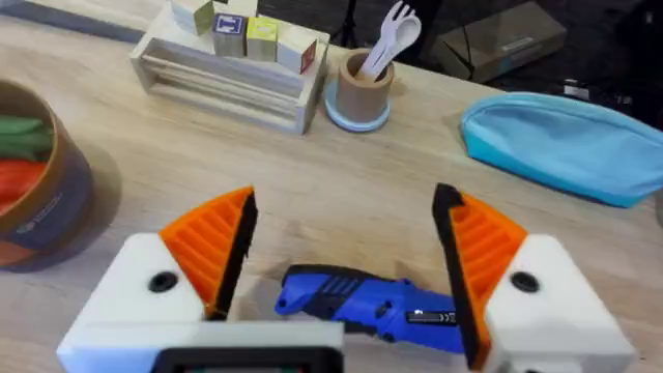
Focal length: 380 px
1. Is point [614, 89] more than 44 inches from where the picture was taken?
yes
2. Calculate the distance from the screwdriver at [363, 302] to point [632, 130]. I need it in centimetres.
approx. 31.9 centimetres
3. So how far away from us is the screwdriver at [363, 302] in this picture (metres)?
approx. 0.310 metres
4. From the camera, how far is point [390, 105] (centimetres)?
approx. 46.7 centimetres
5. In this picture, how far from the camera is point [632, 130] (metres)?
approx. 0.377 metres
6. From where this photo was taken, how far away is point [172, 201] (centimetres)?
approx. 37.0 centimetres
